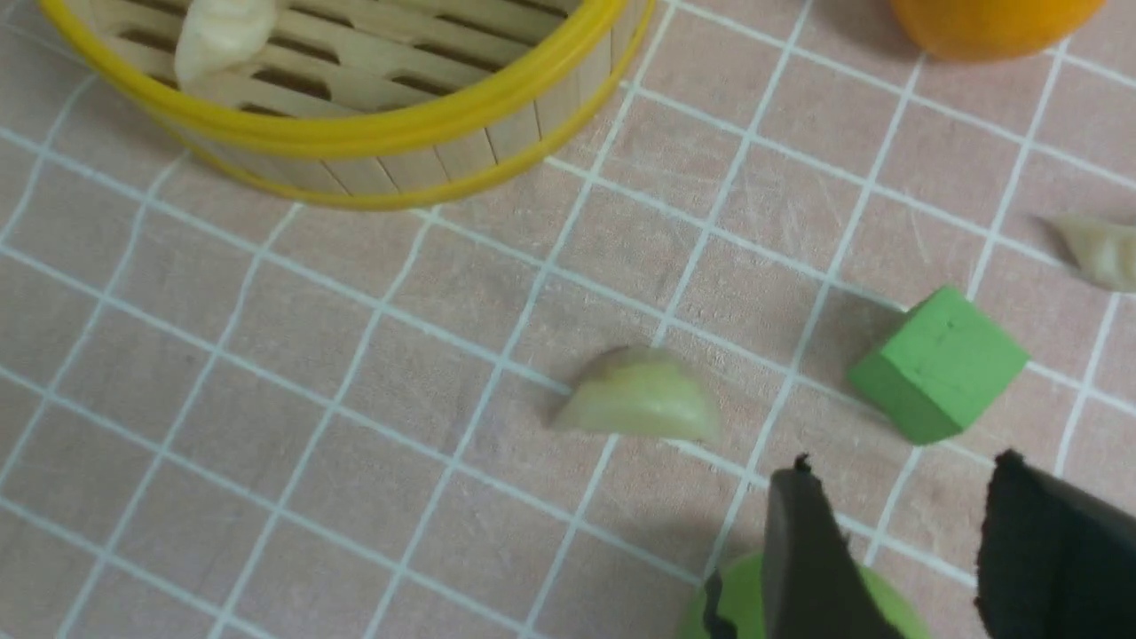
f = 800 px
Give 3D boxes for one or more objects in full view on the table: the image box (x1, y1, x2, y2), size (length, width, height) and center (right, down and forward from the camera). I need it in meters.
- green cube: [847, 287, 1030, 446]; [0.040, 0.037, 0.038]; [0.121, 0.017, 0.271] m

